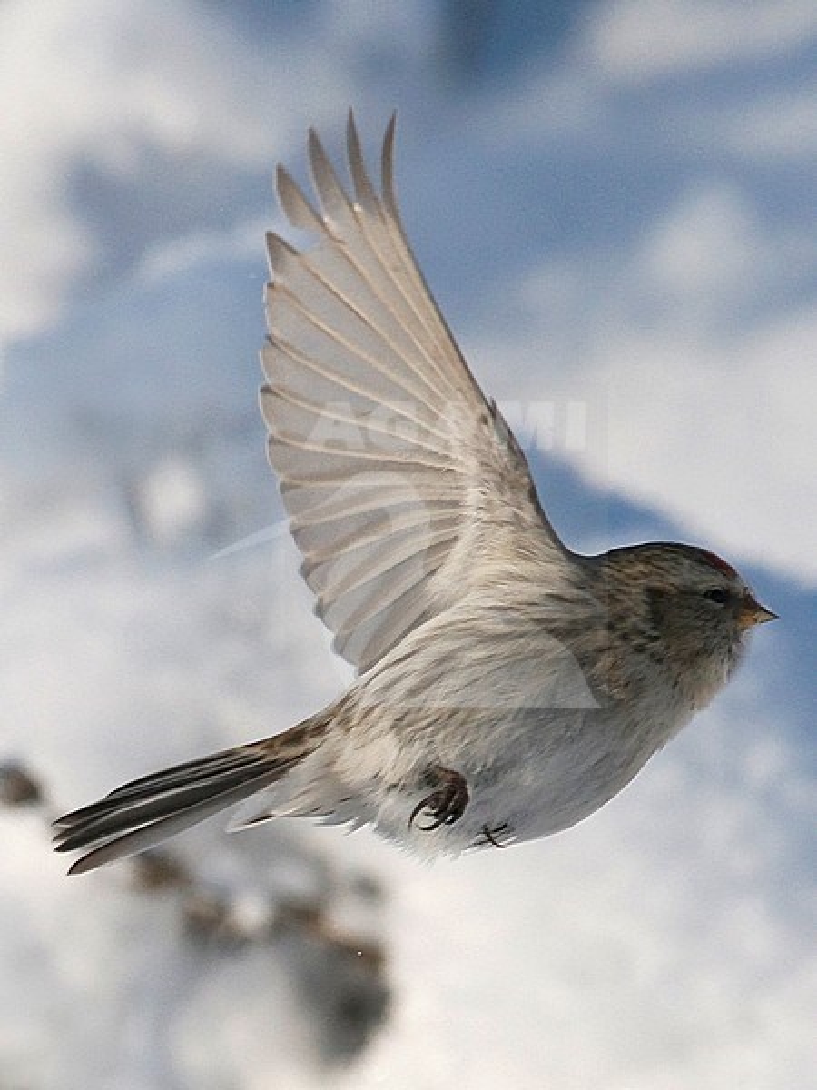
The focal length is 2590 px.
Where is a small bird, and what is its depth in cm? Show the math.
Position in the image: (433, 582)
Opposite edges: (313, 135), (503, 843)
Size in pixels = sqrt((503 - 313)**2 + (843 - 135)**2) = 733 px
True size ~ 10.7 cm
Depth = focal length * true size / size in pixels = 2590 * 10.7 / 733 = 37.8 cm
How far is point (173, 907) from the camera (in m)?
0.418
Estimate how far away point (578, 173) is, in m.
0.403
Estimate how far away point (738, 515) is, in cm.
39.7
